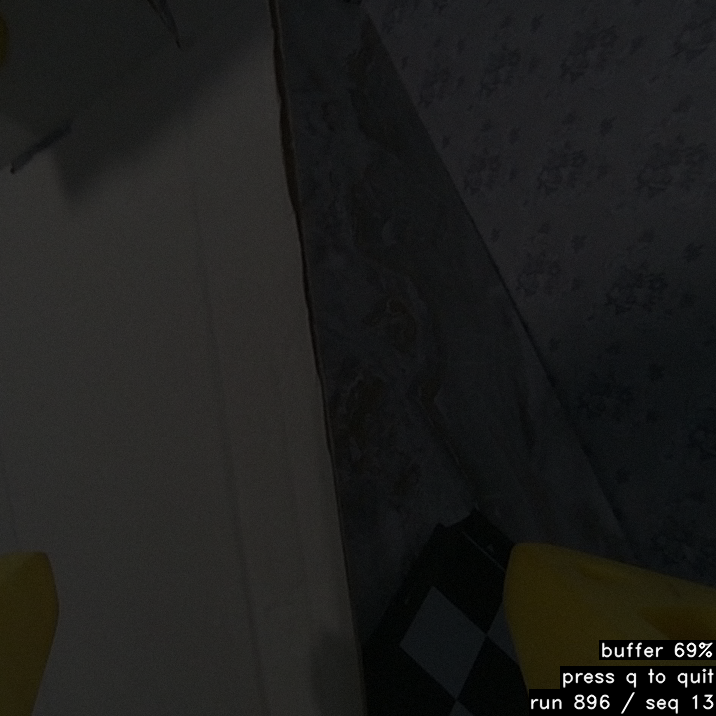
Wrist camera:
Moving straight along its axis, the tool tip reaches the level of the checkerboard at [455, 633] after 16 centimetres.
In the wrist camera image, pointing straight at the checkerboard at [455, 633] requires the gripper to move down.
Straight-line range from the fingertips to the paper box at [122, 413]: 7 centimetres.
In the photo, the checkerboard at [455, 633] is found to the right of the gripper.
